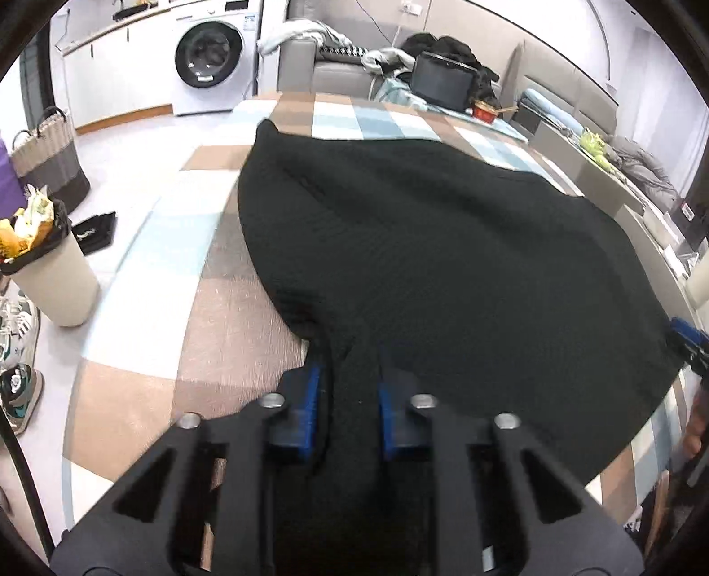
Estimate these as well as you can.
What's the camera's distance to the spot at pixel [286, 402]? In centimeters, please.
That's 7.9 centimeters.
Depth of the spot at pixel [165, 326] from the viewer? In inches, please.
Close to 5.0 inches.
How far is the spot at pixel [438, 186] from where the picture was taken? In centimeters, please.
Maybe 21.8 centimeters.
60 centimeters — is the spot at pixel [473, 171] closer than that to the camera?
yes
